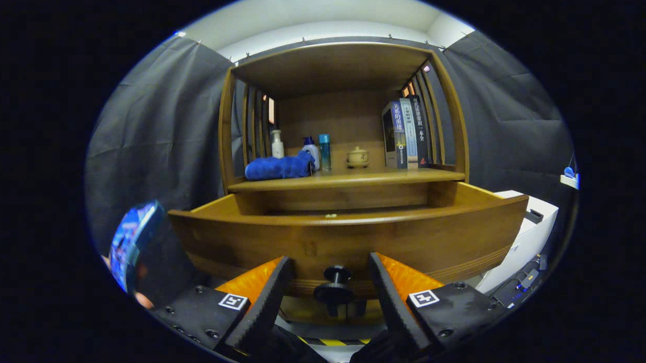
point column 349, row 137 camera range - 67.5 cm
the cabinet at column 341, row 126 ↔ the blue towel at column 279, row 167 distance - 38.2 cm
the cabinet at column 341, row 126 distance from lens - 67.1 cm
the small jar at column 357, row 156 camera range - 59.3 cm
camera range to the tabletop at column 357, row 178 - 32.8 cm
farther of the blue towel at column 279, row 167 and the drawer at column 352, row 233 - The blue towel
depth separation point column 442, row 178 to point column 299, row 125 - 39.7 cm
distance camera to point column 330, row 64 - 40.3 cm
